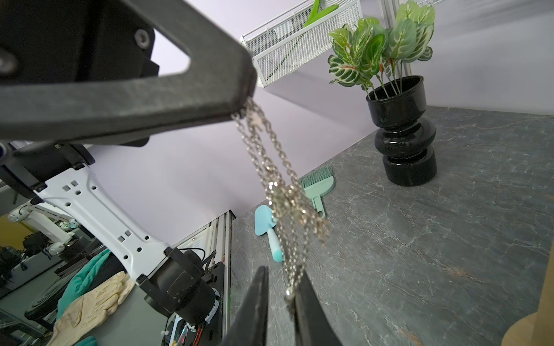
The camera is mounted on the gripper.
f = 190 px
Query: Advance the TCP 0.12 m along its approach direction: would it remain short of the plant at column 374, row 51?
A. Yes
B. No
Result: A
Query: Horizontal and vertical move so the jaws point at the plant at column 374, row 51?
A. 0.146 m right, 0.105 m up
B. 0.146 m left, 0.105 m up
C. 0.146 m right, 0.105 m down
D. 0.146 m left, 0.105 m down
Result: A
